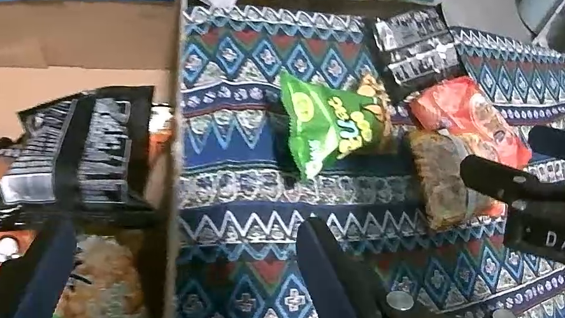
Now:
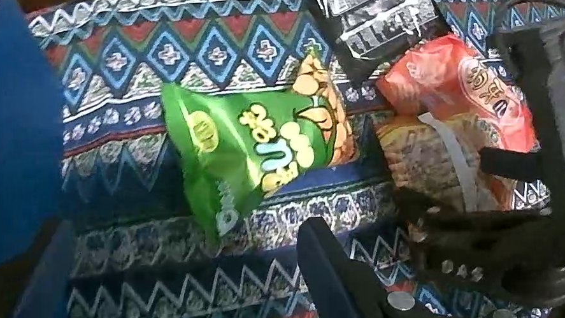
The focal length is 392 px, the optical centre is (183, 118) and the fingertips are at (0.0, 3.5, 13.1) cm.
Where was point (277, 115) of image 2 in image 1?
[348, 106]
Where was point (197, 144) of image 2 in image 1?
[298, 115]
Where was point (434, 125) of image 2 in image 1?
[449, 137]
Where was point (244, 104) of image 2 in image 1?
[329, 94]
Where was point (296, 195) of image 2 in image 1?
[349, 171]
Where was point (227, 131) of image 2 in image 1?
[319, 108]
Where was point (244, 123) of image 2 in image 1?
[330, 104]
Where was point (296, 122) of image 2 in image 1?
[361, 112]
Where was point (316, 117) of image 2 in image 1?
[374, 111]
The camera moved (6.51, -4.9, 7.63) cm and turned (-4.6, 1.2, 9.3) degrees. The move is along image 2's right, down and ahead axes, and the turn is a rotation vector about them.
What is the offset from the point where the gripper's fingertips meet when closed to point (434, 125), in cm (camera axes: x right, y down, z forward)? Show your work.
In image 1: (449, 137)
Lens distortion: too large to triangulate
Estimated depth: about 21.0 cm
Right of the camera: about 15.8 cm
Down from the camera: about 0.5 cm
From the fingertips = (right, down, depth) - fingertips = (15.8, 0.5, 21.0) - (0.0, 3.5, 13.1) = (15.8, -3.0, 7.9) cm
Is that point where the fingertips would close? no
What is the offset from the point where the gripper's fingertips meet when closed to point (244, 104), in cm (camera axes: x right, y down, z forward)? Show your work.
In image 1: (329, 94)
Lens distortion: too large to triangulate
Estimated depth: about 19.7 cm
Right of the camera = (x - centre x) * depth / focal length = (244 - 183) * 19.7 / 392 = 3.1 cm
Down from the camera = (y - centre y) * depth / focal length = (104 - 118) * 19.7 / 392 = -0.7 cm
From the fingertips = (right, down, depth) - fingertips = (3.1, -0.7, 19.7) - (0.0, 3.5, 13.1) = (3.1, -4.2, 6.6) cm
Is that point where the fingertips would close? no
